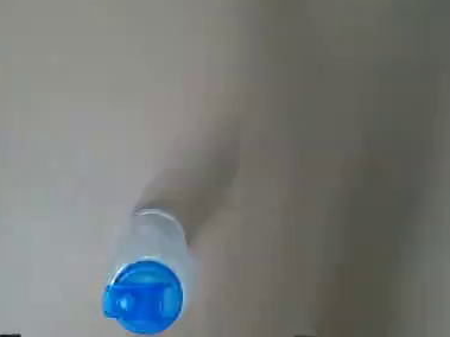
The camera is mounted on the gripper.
In this image, is the blue cap narrower than 200 millimetres?
Options: Yes | No
Answer: Yes
What depth would a depth sensor at the camera report for the blue cap?
Options: 642 millimetres | 388 millimetres
Answer: 388 millimetres
What is the depth value of the blue-capped bottle?
Options: 400 millimetres | 612 millimetres | 261 millimetres | 170 millimetres
Answer: 400 millimetres
